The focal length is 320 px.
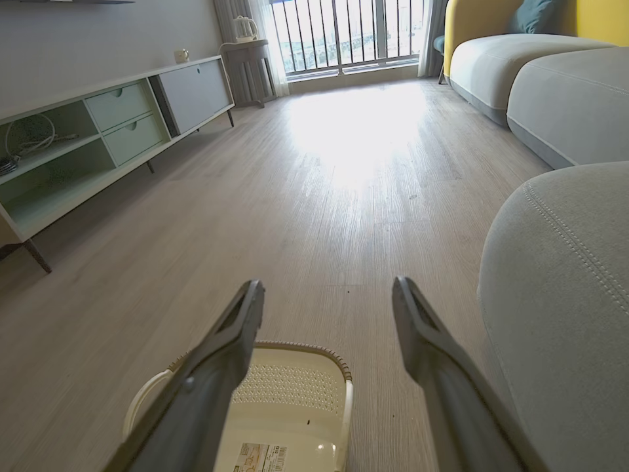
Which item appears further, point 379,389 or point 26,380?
point 26,380

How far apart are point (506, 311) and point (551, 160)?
940 mm

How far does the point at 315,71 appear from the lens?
3445 mm

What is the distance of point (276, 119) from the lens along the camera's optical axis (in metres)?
2.62

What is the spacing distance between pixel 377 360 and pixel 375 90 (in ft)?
9.28

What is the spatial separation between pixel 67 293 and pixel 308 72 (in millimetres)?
3171

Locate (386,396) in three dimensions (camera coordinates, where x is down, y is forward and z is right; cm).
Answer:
(28.8, 57.4, 12.8)

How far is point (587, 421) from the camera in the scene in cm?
25.9

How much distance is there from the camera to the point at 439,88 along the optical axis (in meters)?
2.60

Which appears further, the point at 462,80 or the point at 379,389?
the point at 462,80

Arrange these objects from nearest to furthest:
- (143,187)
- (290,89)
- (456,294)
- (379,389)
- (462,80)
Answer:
(379,389) < (456,294) < (143,187) < (462,80) < (290,89)

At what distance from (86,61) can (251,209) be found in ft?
4.24

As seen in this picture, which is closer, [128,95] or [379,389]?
[379,389]

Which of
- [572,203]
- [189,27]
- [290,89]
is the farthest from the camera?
[290,89]

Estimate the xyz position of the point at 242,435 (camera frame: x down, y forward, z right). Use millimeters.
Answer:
(335, 543, -120)

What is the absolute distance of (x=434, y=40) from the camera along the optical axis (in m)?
2.97

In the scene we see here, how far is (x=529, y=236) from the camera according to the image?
389mm

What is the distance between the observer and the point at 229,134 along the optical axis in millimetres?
2459

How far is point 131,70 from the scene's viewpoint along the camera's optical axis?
6.524 feet

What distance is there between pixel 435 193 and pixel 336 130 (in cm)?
109.0

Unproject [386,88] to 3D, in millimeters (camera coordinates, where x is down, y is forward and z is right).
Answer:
(-1366, 2957, 663)

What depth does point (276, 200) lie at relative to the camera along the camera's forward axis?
134.5cm

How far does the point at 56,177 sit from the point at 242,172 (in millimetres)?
836
